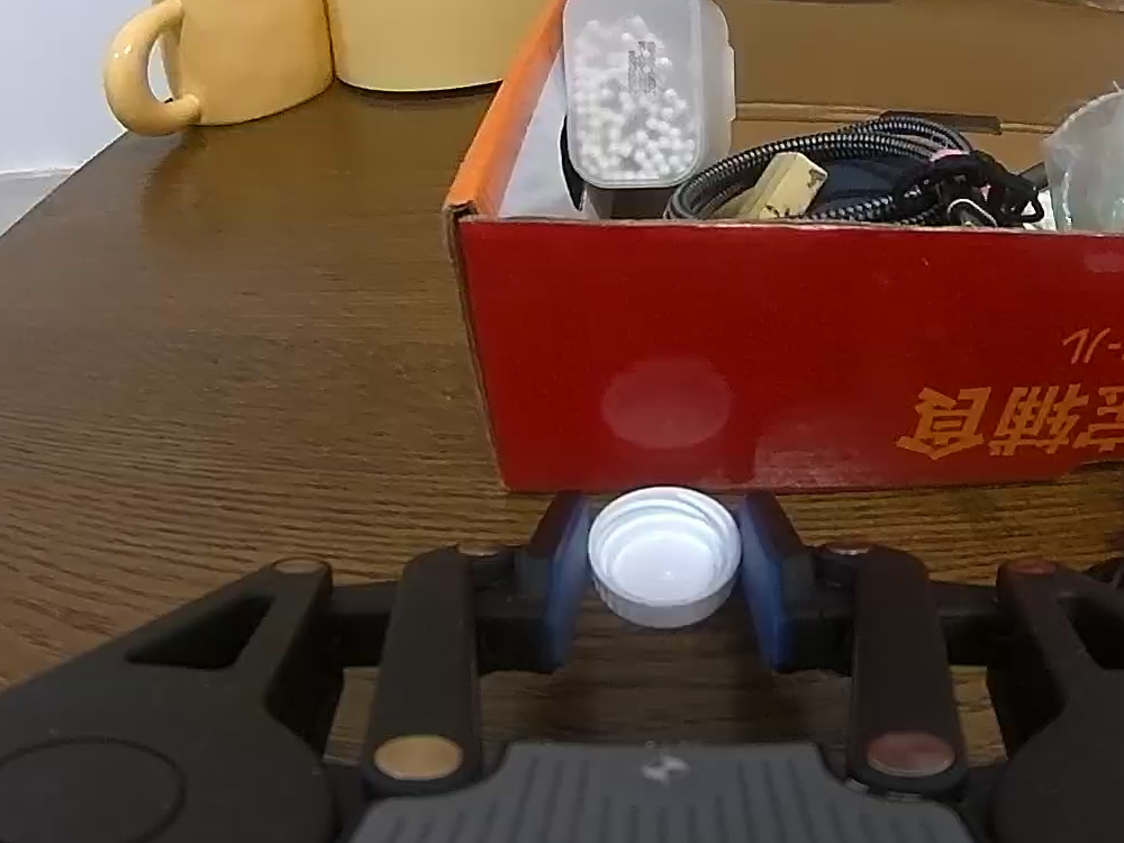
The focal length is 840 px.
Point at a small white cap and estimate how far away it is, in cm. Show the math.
Position in the image: (664, 556)
Edge pixels: (664, 487), (664, 630)
Size in pixels = 630 − 487 = 143 px
Actual size ≈ 2.4 cm
Distance = focal length × actual size ÷ size in pixels = 840 × 2.4 ÷ 143 = 14.1 cm
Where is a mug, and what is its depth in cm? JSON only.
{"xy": [235, 39], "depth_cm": 36.6}
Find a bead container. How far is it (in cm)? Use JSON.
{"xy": [640, 84], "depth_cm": 24.0}
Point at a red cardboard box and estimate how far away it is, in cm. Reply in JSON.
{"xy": [898, 365], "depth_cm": 16.0}
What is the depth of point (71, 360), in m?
0.226
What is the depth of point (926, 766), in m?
0.058
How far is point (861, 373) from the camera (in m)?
0.161
